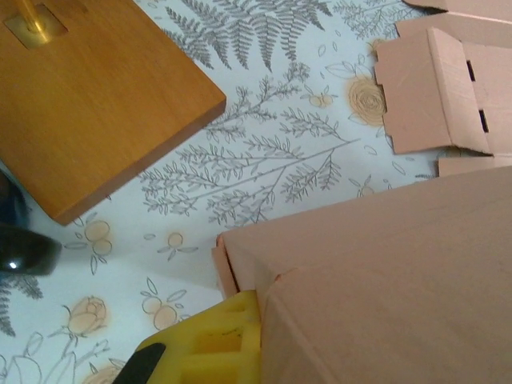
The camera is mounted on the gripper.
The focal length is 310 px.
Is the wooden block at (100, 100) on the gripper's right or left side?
Left.

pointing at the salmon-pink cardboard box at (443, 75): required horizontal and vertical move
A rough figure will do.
Right by 5 inches; up by 2 inches.

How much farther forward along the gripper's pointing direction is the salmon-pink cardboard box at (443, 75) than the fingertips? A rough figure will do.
7 inches.

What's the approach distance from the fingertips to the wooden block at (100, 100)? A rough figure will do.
5 inches.

